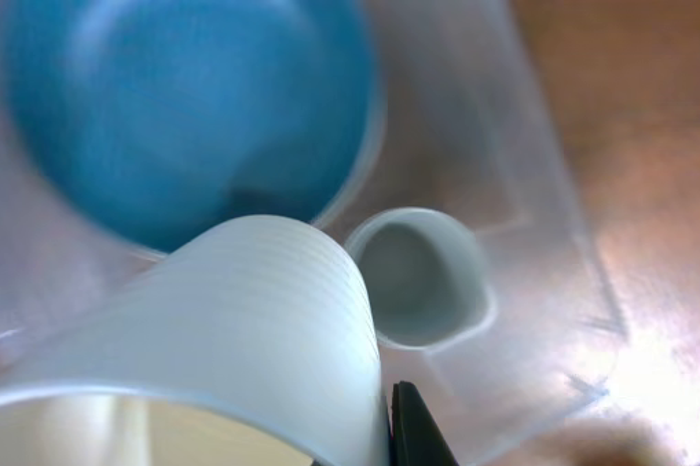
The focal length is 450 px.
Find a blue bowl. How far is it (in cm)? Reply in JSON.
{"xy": [197, 103], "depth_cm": 30.4}
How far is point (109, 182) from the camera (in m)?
0.280
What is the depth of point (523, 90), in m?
0.375
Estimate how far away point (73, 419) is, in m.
0.093
